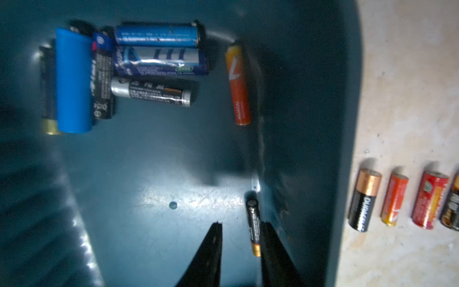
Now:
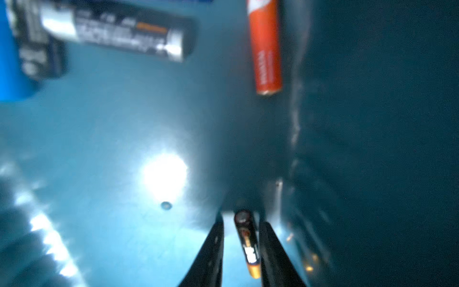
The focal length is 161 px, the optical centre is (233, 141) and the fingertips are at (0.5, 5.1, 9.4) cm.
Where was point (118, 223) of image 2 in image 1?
[136, 221]
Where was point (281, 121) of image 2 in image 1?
[253, 141]
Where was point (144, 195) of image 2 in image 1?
[157, 198]
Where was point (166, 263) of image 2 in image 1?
[169, 257]
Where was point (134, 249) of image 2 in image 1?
[146, 244]
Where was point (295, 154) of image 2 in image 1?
[263, 163]
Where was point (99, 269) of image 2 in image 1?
[116, 262]
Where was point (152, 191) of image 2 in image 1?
[163, 194]
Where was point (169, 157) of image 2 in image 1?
[177, 168]
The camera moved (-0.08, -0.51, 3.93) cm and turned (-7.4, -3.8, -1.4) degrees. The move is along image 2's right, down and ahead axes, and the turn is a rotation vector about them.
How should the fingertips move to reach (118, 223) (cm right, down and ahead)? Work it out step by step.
Same point in image 1: (136, 221)
Lens distortion: small
With the camera's turn undone = (136, 221) rotated by (7.4, 3.8, 1.4) degrees = (153, 192)
Disparity in x = 153 - 118 = 35 px
Pixels from centre = 153 - 233 = -80 px
Depth = (focal length * move right - pixels from centre * move ahead) / disparity = (161 * (-0.08) - (-80) * 3.93) / 35 = (-12.88 - (-314.4)) / 35 = 301.52 / 35 = 8.6 cm
Right of the camera ≈ -6.2 cm
Down from the camera ≈ 4.1 cm
From the fingertips = (right, down, depth) - fingertips = (-6.2, 4.1, 8.6) - (0.5, 5.1, 9.4) = (-6.7, -1.0, -0.8) cm
Would closing now pinch that exact spot? no
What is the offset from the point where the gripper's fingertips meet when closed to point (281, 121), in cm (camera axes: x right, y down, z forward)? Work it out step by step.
Same point in image 1: (253, 141)
Lens distortion: small
With the camera's turn undone = (253, 141) rotated by (7.4, 3.8, 1.4) degrees = (264, 121)
Disparity in x = 264 - 281 = -17 px
Pixels from centre = 264 - 233 = 31 px
Depth = (focal length * move right - pixels from centre * move ahead) / disparity = (161 * (-0.08) - 31 * 3.93) / (-17) = (-12.88 - 121.83) / (-17) = -134.71 / (-17) = 7.9 cm
Right of the camera = (x - centre x) * depth / focal length = (281 - 233) * 7.9 / 161 = 2.4 cm
Down from the camera = (y - centre y) * depth / focal length = (121 - 141) * 7.9 / 161 = -1.0 cm
From the fingertips = (right, down, depth) - fingertips = (2.4, -1.0, 7.9) - (0.5, 5.1, 9.4) = (1.9, -6.1, -1.5) cm
Would closing now pinch that exact spot? no
